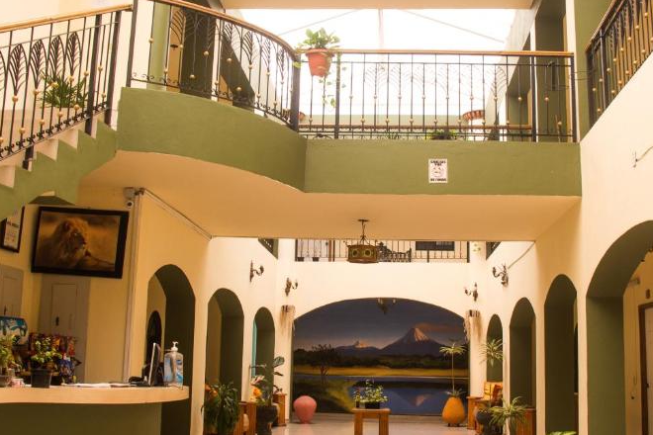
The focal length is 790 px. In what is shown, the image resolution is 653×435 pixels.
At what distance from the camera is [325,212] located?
908 centimetres

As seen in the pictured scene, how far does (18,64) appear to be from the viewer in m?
5.95

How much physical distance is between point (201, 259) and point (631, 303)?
6.69 meters

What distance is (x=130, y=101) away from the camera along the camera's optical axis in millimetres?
6763

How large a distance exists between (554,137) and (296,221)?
11.8ft

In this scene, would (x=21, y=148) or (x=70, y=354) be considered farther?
(x=70, y=354)

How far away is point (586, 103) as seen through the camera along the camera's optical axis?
8.10 m

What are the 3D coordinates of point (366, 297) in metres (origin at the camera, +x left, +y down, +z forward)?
(-0.88, 1.74, 17.29)

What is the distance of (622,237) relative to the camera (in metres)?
6.56

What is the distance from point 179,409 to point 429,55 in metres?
5.32

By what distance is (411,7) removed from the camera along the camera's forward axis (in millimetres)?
11214

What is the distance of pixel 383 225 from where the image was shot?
32.1 ft

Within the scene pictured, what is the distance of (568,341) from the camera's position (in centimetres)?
1001

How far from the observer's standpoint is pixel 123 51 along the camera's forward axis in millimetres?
8273

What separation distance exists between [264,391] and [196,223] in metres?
5.42

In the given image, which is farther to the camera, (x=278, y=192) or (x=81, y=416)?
(x=278, y=192)

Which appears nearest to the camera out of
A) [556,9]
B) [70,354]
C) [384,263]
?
[70,354]

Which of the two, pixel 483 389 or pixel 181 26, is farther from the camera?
pixel 483 389

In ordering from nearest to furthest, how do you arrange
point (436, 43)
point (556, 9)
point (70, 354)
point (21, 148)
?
point (21, 148) < point (70, 354) < point (556, 9) < point (436, 43)

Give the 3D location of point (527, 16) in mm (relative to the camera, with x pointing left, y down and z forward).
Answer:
(-2893, -2891, 11306)

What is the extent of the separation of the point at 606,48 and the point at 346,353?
41.3 ft

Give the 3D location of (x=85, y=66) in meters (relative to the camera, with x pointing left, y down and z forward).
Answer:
(2.06, -1.29, 6.90)

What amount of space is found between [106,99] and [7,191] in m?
1.71
